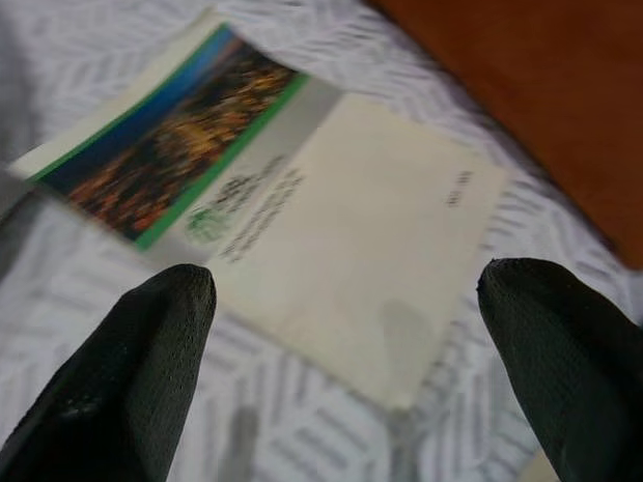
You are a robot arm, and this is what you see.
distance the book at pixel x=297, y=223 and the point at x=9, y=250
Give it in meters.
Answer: About 0.149 meters.
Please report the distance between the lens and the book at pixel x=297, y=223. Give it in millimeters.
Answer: About 243 millimeters.
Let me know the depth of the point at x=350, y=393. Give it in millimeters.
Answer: About 205 millimeters.
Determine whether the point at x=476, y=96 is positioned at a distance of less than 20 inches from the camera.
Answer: Yes.
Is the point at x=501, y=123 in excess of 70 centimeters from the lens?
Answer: No.
